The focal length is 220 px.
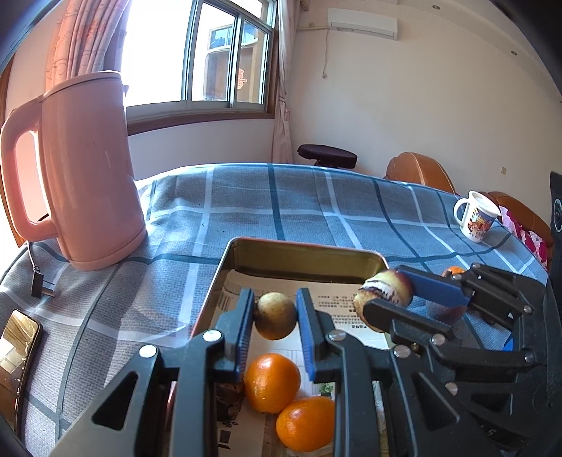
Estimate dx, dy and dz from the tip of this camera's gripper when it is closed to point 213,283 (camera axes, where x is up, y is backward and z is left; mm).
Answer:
(4, -17, 43)

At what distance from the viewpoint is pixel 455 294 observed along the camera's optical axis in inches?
3.73

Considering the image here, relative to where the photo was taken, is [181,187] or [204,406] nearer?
[204,406]

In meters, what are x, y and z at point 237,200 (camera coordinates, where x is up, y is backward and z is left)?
(0.061, -0.317, 0.056)

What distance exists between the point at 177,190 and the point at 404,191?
0.438 metres

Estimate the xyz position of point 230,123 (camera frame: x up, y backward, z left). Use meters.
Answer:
(0.905, -1.469, 0.343)

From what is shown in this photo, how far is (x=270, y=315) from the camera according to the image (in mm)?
105

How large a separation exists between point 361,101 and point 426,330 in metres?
2.529

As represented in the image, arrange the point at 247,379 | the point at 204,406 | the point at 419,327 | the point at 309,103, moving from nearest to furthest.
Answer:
the point at 204,406
the point at 419,327
the point at 247,379
the point at 309,103

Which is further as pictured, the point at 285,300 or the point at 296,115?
the point at 296,115

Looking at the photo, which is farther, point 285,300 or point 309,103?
point 309,103

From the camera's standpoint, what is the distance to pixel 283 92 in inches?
74.73

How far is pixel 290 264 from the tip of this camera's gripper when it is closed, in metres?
0.084

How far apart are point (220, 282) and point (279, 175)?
0.787 feet

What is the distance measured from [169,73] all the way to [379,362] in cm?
146.6

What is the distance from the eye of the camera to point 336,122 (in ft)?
6.885

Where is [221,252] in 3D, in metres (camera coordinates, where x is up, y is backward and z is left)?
(-0.014, -0.245, 0.062)

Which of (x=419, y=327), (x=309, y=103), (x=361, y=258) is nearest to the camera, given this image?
(x=419, y=327)

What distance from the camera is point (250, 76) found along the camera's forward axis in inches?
64.33

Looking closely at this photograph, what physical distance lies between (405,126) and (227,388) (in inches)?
102.41

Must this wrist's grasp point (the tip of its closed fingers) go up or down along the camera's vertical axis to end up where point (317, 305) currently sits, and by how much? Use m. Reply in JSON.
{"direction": "down", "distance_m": 0.026}

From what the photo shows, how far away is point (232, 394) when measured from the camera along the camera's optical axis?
0.098 m

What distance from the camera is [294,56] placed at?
1.805 meters

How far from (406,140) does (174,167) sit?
228.7cm

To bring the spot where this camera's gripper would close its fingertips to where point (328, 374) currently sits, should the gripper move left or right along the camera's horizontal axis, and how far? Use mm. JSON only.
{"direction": "right", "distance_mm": 19}

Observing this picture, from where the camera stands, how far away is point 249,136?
1.785 metres

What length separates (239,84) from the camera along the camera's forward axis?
153.7 centimetres
